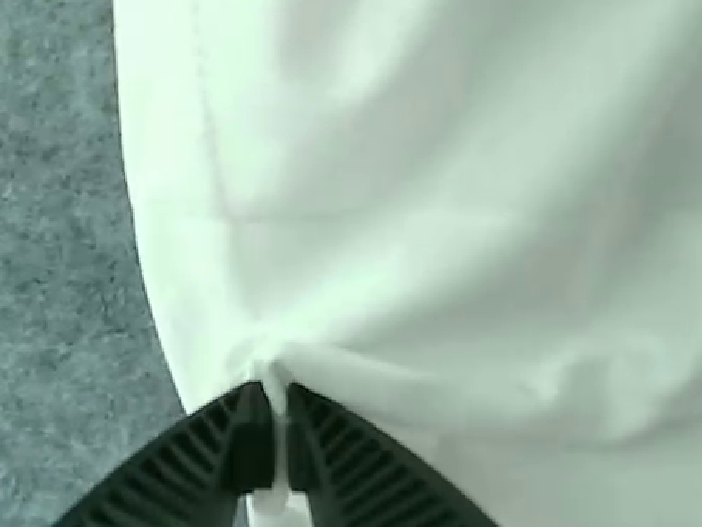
i need the depth for the surface at (696, 112)
I need it in cm. Tell me briefly.
About 12.2 centimeters from the camera.
How far away from the viewer does the surface at (614, 42) sit (cm)? Tell me briefly.
12.0 centimeters from the camera.
Compute the norm of the vector from the surface at (543, 484) to the surface at (572, 261). I need it in cm. Tell me briefly.
I'd say 4.2 centimeters.
How far into the scene is the surface at (572, 261), counting from the camera (cm)? Tell me briefly.
The depth is 12.6 centimeters.
Is it more than 8.3 centimeters from the camera to the surface at (90, 118)? Return a boolean.
true
Say how far the surface at (524, 336) is from the surface at (197, 39). I need it in cm. Tell me briefly.
approx 8.0 centimeters
Could you estimate how far the surface at (524, 336) is from the camera (cm)? Tell me briefly.
Around 12.8 centimeters.
